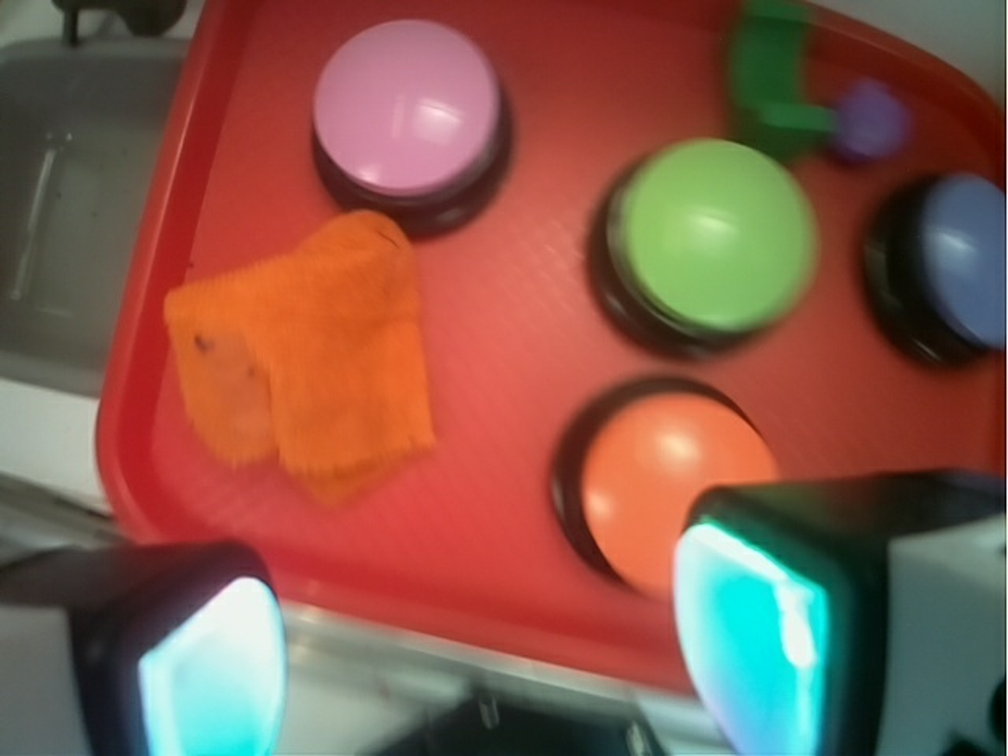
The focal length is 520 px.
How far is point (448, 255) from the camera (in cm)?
22.3
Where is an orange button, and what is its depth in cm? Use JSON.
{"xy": [673, 444], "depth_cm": 18.4}
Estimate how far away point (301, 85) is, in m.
0.23
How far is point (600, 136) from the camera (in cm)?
22.4
